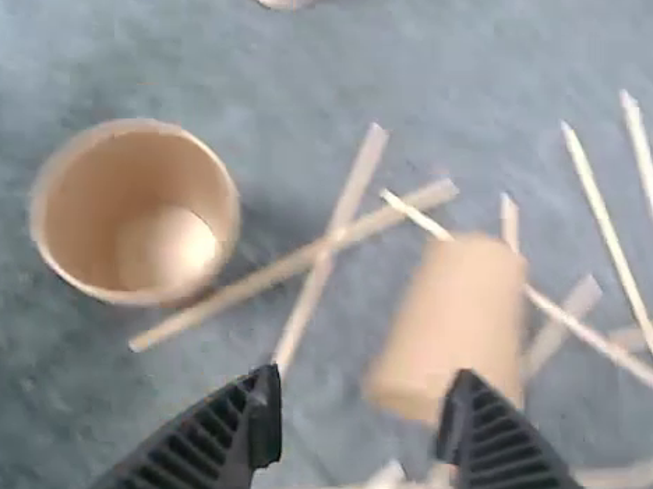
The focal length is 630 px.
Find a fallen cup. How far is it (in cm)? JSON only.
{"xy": [448, 329], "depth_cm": 29.1}
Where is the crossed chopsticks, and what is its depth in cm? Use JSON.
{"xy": [329, 250], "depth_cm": 35.1}
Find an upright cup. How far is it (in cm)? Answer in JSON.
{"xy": [136, 211], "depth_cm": 33.1}
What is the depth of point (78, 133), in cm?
34.0
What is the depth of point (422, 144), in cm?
37.4
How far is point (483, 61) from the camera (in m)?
0.39
